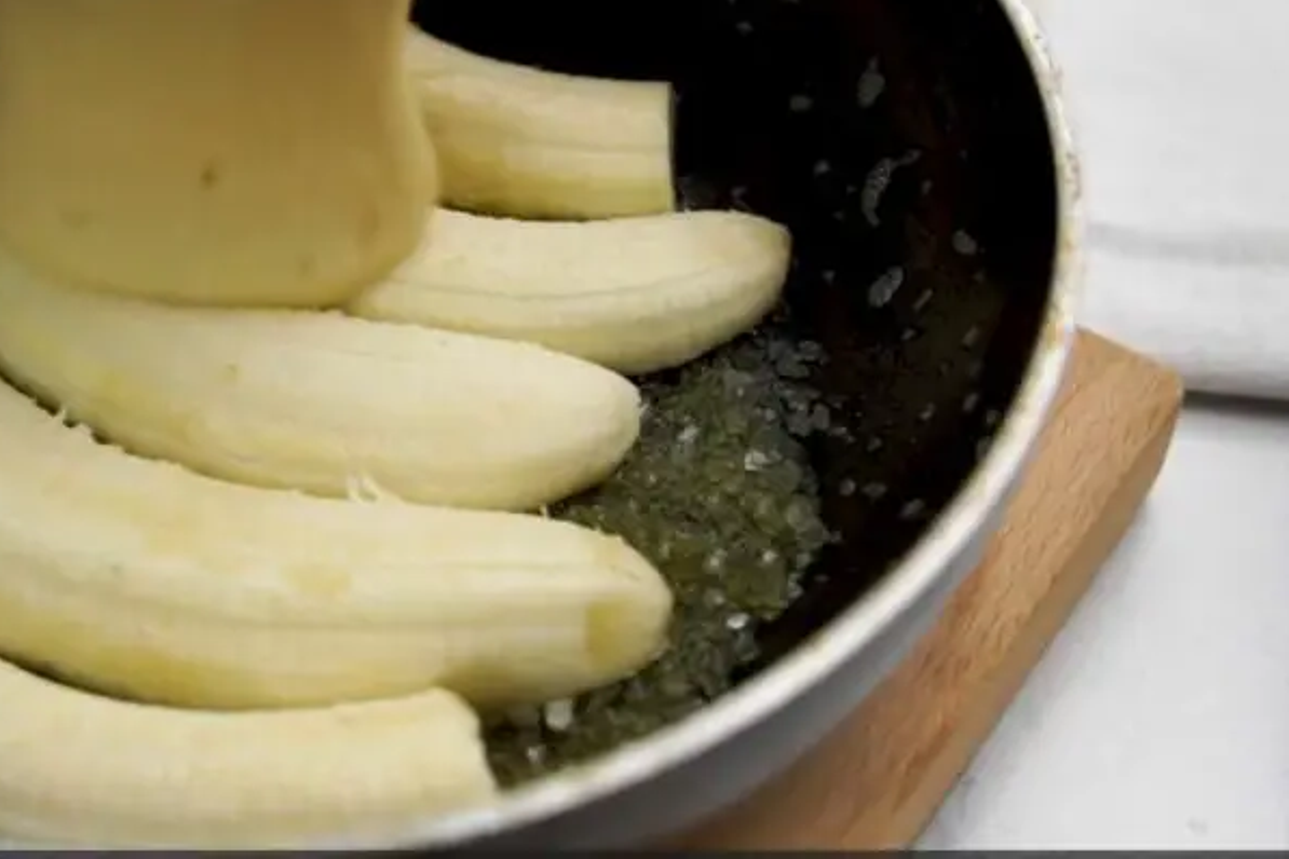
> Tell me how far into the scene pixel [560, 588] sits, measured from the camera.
The depth is 45.8cm.
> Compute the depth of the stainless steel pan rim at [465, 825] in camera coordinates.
The camera is 40.1cm from the stainless steel pan rim at [465, 825].
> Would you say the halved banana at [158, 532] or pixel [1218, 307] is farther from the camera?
I'd go with pixel [1218, 307].
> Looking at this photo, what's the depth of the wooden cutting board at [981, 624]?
It's 49.0cm away.
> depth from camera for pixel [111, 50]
46.6cm, roughly.
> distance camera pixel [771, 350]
Approximately 52.4cm.
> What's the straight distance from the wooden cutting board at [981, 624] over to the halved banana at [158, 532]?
12.9cm or so.
